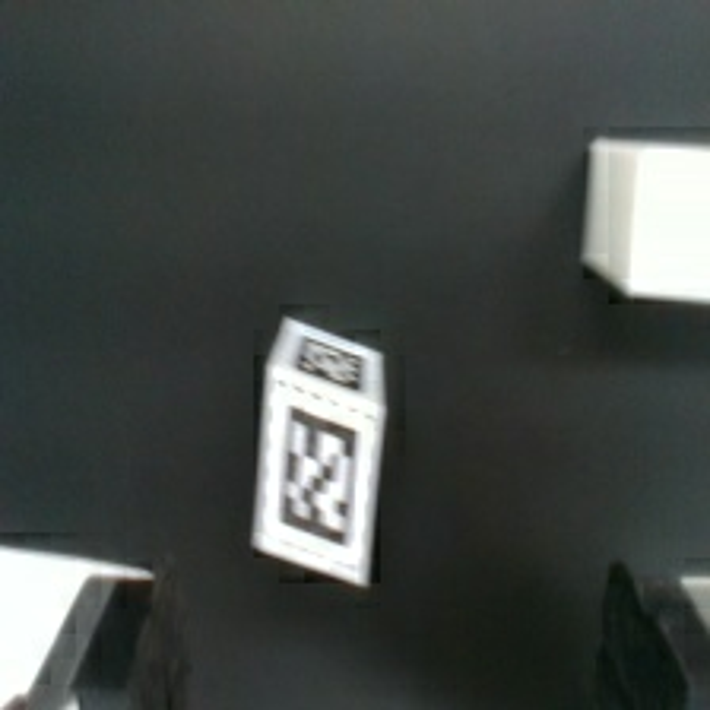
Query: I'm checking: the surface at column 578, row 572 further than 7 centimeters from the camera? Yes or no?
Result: yes
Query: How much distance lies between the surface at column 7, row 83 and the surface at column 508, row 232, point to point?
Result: approx. 15.7 centimeters
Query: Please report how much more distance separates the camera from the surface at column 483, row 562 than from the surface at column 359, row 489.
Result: approx. 3.5 centimeters
